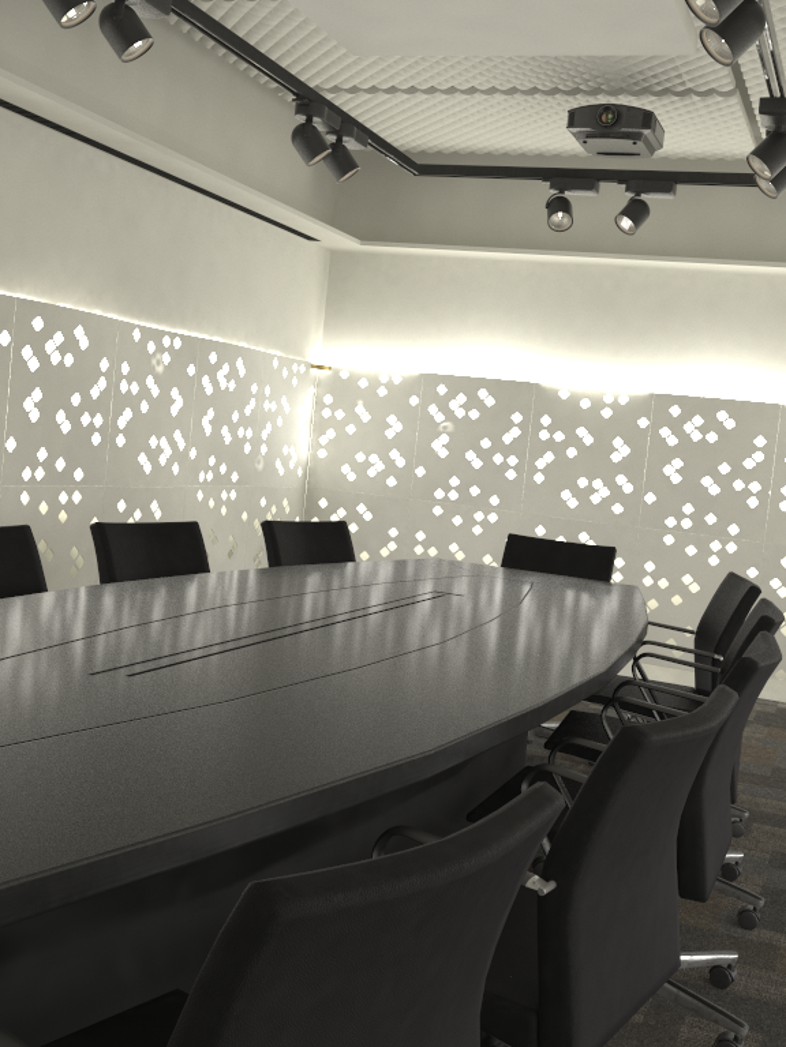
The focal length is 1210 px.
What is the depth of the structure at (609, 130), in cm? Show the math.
Endpoints: (566, 128), (663, 131)
Real size ≈ 37.3 cm
Apparent size = √((663 - 566)² + (131 - 128)²) = 97 px
Distance from the camera = focal length × real size / apparent size = 1210 × 37.3 / 97 = 465.3 cm
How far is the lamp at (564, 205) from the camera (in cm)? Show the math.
Endpoints: (564, 177), (564, 231)
Real size ≈ 19.9 cm
Apparent size = 231 - 177 = 54 px
Distance from the camera = focal length × real size / apparent size = 1210 × 19.9 / 54 = 445.9 cm
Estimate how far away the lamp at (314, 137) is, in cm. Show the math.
Endpoints: (313, 100), (313, 165)
Real size ≈ 20.2 cm
Apparent size = 165 - 100 = 65 px
Distance from the camera = focal length × real size / apparent size = 1210 × 20.2 / 65 = 376.0 cm
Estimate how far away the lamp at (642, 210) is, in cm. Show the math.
Endpoints: (619, 229), (672, 181)
Real size ≈ 25.7 cm
Apparent size = √((672 - 619)² + (229 - 181)²) = 72 px
Distance from the camera = focal length × real size / apparent size = 1210 × 25.7 / 72 = 431.9 cm
